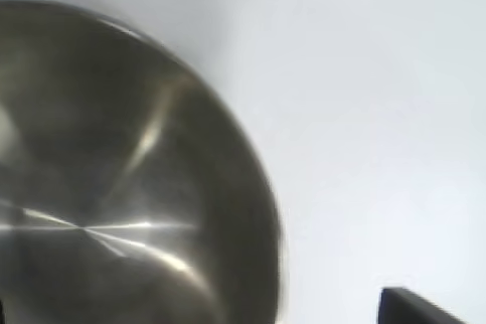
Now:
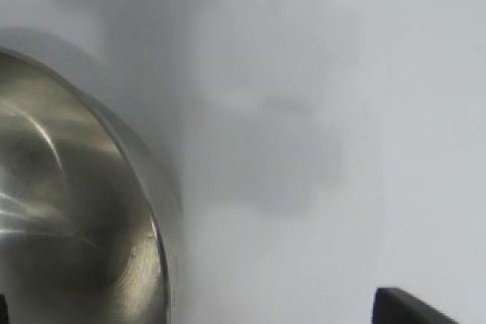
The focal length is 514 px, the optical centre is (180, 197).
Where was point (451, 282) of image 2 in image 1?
[292, 227]
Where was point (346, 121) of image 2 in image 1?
[223, 72]
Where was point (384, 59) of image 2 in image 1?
[262, 19]
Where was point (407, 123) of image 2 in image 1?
[274, 82]
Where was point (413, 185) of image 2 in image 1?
[272, 140]
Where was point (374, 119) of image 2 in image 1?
[247, 74]
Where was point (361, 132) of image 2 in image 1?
[235, 85]
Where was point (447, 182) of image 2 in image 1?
[299, 140]
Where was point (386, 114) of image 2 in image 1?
[258, 71]
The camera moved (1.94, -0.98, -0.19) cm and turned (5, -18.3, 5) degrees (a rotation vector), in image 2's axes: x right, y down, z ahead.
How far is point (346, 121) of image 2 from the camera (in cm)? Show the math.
Match in image 1: (223, 72)
Lens distortion: small
Without the rotation = (223, 72) rotated by (-5, 18.3, -5) degrees = (386, 100)
Shift in x = 386 − 346 = 40 px
Pixels from centre = 386 − 180 = 206 px
Depth = (focal length × move right − pixels from centre × move ahead) / shift = (514 × 1.94 − 206 × (-0.19)) / 40 = (997.16 − (-39.14)) / 40 = 1036.3 / 40 = 25.9 cm
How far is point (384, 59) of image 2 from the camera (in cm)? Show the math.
Match in image 1: (262, 19)
Lens distortion: small
Without the rotation = (262, 19) rotated by (-5, 18.3, -5) degrees = (425, 38)
Shift in x = 425 − 384 = 41 px
Pixels from centre = 425 − 180 = 245 px
Depth = (focal length × move right − pixels from centre × move ahead) / shift = (514 × 1.94 − 245 × (-0.19)) / 41 = (997.16 − (-46.55)) / 41 = 1043.71 / 41 = 25.5 cm
